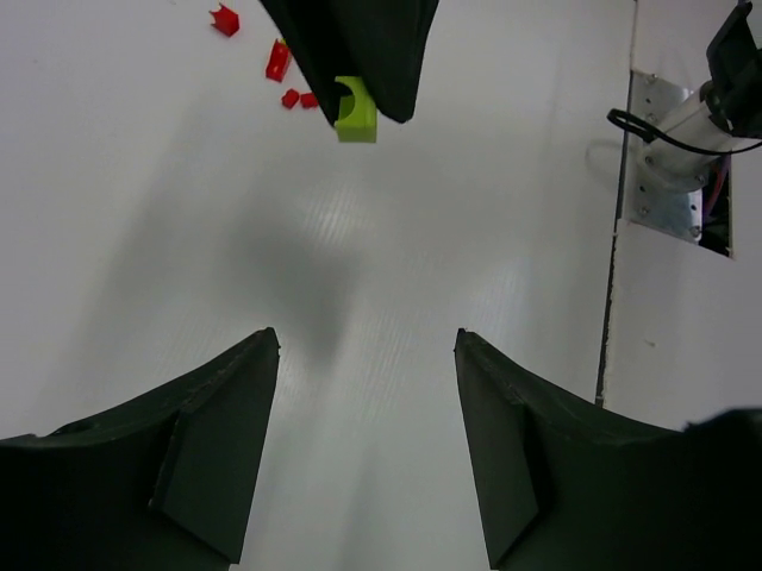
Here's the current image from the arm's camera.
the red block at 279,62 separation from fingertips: 38.0 centimeters
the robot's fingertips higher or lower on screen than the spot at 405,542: higher
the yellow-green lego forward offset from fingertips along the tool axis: 5.0 centimeters
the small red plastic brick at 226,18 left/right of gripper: left
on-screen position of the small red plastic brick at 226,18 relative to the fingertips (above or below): above
